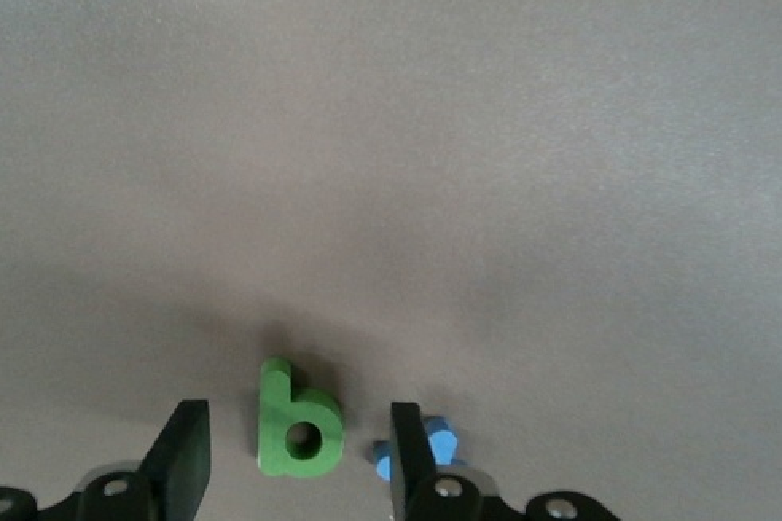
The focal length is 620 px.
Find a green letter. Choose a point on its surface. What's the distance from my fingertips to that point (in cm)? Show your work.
Where the fingertips would meet: at (297, 457), depth: about 16.4 cm
Green letter: at (301, 430), depth: about 17.6 cm
Ahead = object depth - fingertip depth = 17.6 - 16.4 = 1.2 cm
Right of the fingertips: about 0.0 cm
Down from the fingertips: about -0.3 cm
Total distance = sqrt(ahead^2 + right^2 + down^2) = sqrt(1.2^2 + 0.0^2 + (-0.3)^2) = 1.2 cm
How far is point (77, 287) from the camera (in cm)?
16.7
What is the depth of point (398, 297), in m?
0.170
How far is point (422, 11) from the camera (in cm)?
15.5
